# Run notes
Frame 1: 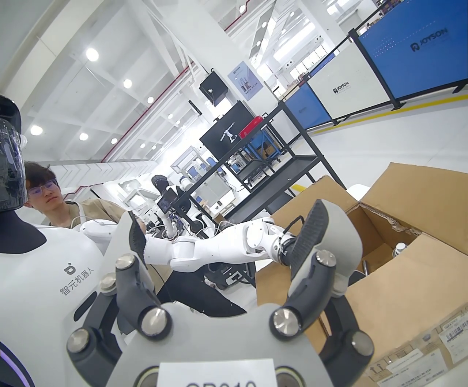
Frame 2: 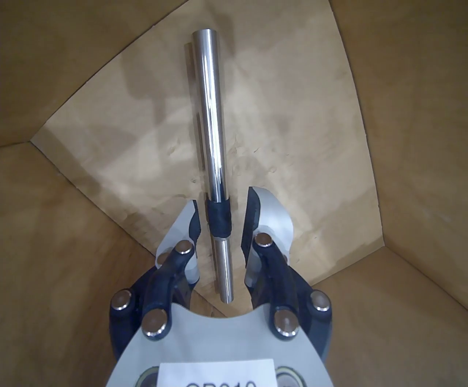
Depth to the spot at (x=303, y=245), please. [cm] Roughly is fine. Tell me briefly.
Approximately 21 cm.

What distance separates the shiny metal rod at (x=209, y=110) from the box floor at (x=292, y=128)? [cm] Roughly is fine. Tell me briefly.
I'd say 7 cm.

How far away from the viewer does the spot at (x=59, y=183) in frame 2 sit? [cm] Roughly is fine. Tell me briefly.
Looks like 14 cm.

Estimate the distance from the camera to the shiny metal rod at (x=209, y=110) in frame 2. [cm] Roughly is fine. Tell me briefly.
It's about 12 cm away.

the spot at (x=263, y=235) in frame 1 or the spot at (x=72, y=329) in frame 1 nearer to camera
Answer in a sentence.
The spot at (x=72, y=329) in frame 1 is closer to the camera.

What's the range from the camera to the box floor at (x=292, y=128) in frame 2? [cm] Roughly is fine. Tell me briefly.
About 15 cm from the camera.

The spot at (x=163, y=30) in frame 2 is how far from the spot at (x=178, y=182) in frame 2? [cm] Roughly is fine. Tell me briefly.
The distance is about 11 cm.

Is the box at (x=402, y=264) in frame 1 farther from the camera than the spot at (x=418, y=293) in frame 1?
Yes.

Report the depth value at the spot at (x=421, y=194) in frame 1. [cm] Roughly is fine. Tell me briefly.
Depth: 31 cm.

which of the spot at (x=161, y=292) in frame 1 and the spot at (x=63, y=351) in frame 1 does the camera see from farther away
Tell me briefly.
The spot at (x=161, y=292) in frame 1 is further.

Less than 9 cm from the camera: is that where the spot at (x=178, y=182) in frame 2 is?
No.

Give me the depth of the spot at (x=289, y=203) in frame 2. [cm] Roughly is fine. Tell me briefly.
About 18 cm.

